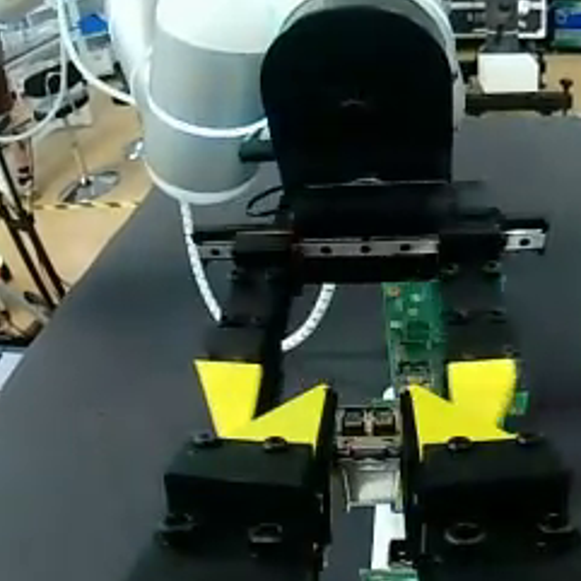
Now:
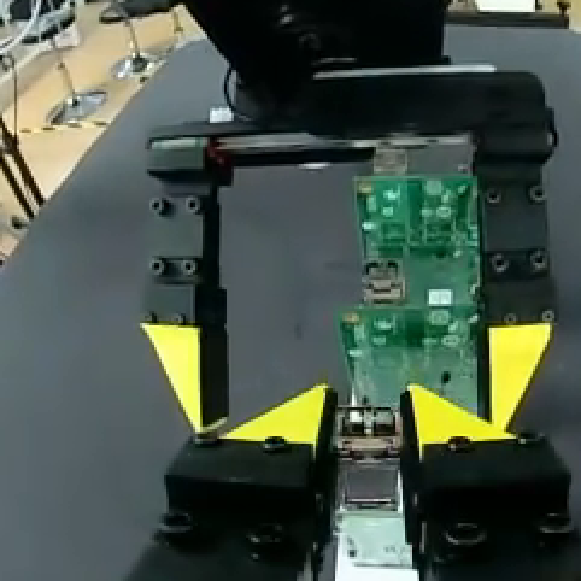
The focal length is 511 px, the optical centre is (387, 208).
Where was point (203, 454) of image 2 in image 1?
on the gripper
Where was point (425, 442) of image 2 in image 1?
on the gripper
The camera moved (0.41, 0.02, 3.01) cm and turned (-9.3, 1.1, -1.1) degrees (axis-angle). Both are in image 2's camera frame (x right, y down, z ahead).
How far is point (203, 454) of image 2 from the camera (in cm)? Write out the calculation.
Match in image 1: it moves with the camera, so can't triangulate
Depth by eye ~ 8.7 cm
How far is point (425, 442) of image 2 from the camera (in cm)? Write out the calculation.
Match in image 1: it moves with the camera, so can't triangulate
Depth by eye ~ 9.7 cm
